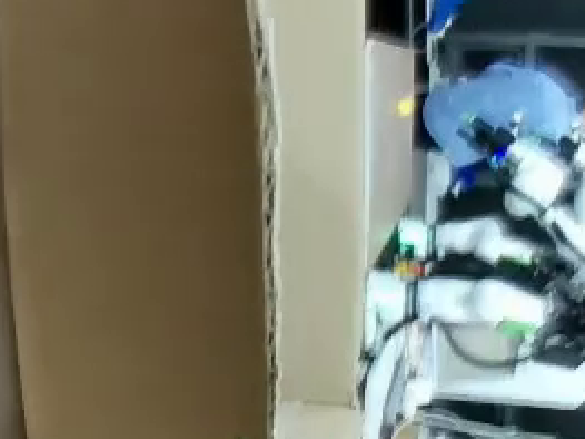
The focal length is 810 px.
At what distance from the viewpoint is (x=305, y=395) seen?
500mm

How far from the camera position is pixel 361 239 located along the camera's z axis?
481 millimetres

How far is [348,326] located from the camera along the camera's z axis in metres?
0.49

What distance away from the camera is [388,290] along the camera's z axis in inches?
98.94

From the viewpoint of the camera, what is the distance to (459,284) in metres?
2.44

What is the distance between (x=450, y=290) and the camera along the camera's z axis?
2450 mm

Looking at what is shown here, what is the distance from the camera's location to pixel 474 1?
461.2 centimetres

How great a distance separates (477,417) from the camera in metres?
4.62

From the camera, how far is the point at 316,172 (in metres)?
0.47
